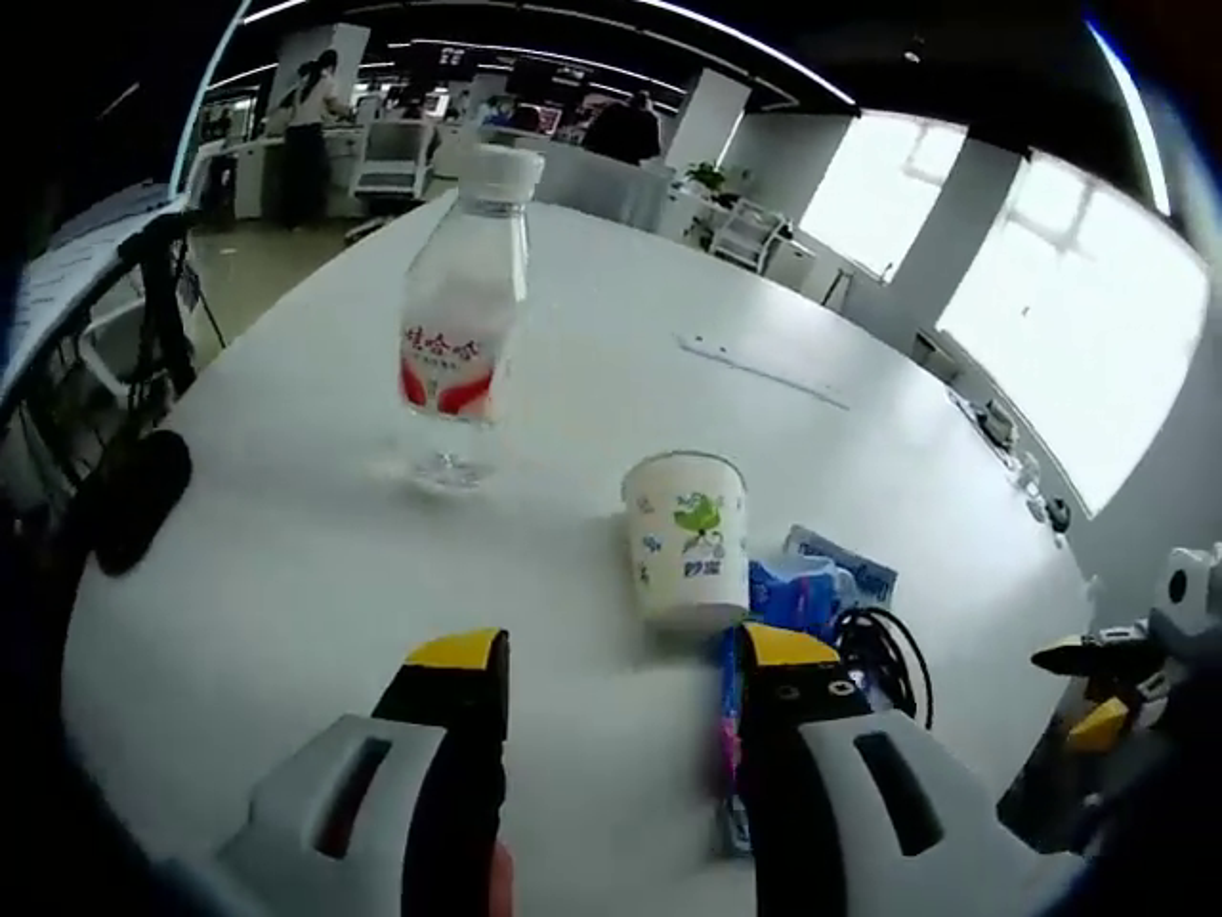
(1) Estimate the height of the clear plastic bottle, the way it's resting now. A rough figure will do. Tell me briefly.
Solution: Its top is 17 centimeters up.
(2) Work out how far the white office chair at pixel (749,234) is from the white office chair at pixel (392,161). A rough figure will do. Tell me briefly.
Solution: Roughly 271 centimeters.
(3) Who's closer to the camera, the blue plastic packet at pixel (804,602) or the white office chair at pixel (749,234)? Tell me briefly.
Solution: The blue plastic packet is the nearer one.
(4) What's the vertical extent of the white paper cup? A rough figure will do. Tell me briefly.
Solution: It stands 6 centimeters high.
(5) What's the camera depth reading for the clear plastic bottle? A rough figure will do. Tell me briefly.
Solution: Roughly 13 centimeters from the viewpoint.
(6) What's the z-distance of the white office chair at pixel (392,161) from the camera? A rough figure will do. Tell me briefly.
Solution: 169 centimeters, roughly.
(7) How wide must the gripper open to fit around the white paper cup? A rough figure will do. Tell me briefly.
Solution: Something like 6 centimeters.
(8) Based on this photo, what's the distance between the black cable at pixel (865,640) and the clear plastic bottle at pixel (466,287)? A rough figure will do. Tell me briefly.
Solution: 30 centimeters
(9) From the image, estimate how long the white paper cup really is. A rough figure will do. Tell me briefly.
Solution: It's about 9 centimeters long.
